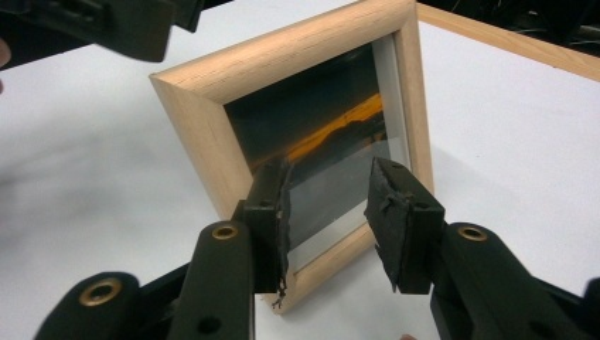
Checking the spot at (420, 16) against the spot at (292, 34), the one with less depth is the spot at (292, 34).
Measured in 3D, the distance from the spot at (143, 30) to the spot at (378, 118) is 114 mm.
The spot at (396, 70) sits 150 mm from the camera.
Measured in 3D, the distance from the spot at (396, 70) to the spot at (135, 77) is 294 mm.
Comparing the spot at (378, 118) and the spot at (135, 77), the smaller distance from the camera belongs to the spot at (378, 118).
